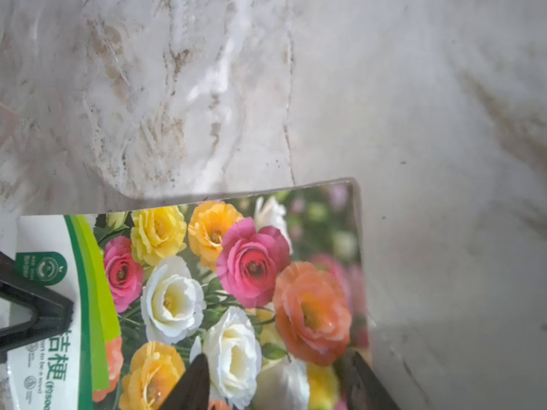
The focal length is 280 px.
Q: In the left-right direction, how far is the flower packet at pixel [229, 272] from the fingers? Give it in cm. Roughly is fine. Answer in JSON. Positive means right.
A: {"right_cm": -2}
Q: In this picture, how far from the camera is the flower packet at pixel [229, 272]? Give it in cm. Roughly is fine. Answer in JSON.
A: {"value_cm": 12}
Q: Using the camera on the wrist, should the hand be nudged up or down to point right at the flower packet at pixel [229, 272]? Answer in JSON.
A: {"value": "up"}
